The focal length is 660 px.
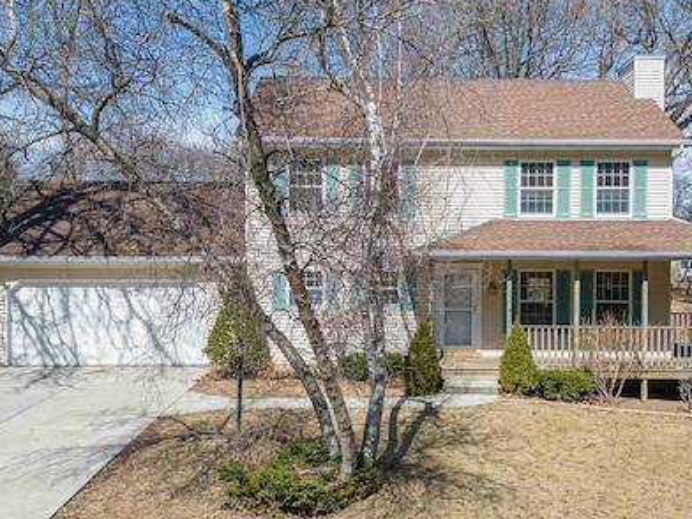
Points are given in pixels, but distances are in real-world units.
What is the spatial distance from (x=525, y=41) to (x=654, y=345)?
51.9ft

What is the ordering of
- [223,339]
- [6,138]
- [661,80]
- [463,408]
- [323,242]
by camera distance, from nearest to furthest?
[323,242]
[6,138]
[463,408]
[223,339]
[661,80]

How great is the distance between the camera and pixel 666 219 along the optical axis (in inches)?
565

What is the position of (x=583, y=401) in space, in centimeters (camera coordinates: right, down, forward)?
(453, 271, 1224)

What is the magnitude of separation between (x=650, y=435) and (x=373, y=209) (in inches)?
254

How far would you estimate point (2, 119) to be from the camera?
10.7m

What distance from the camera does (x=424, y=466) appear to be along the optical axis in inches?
338

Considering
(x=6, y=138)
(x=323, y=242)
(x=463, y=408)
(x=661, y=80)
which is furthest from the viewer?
(x=661, y=80)

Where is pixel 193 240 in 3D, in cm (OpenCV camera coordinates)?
(-158, -19, 714)

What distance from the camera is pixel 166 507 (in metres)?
7.52

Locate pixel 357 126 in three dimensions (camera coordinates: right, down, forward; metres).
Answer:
(0.16, -1.68, 8.42)

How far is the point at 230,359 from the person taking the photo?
1394cm

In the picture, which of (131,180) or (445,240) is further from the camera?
(445,240)

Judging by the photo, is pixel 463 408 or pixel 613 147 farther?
pixel 613 147

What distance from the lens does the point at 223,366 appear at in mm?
14362

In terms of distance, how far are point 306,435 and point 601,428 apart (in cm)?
482

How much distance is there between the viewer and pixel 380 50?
7.77m

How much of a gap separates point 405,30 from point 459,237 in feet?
22.2

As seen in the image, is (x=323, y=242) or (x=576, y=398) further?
(x=576, y=398)

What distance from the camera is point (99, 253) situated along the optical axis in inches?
616

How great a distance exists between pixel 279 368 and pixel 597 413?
6818 millimetres

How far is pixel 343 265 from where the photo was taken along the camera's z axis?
7235 millimetres

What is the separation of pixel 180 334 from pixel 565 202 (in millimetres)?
9258
